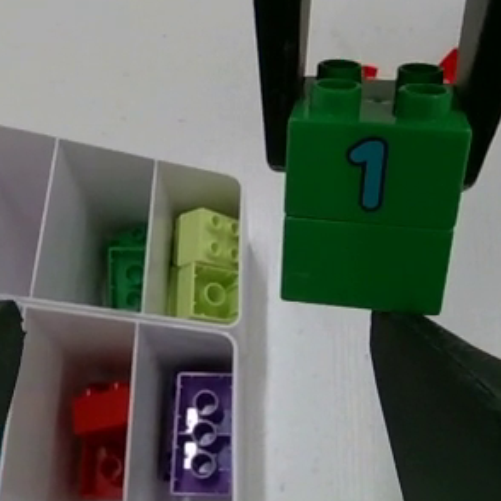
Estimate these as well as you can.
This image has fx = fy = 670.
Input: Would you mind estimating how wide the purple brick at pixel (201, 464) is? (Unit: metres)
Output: 0.030 metres
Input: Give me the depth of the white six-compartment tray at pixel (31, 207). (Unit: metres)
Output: 0.418 metres
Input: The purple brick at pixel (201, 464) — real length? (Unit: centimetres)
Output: 6.2 centimetres
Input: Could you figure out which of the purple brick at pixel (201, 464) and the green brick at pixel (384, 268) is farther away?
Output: The purple brick
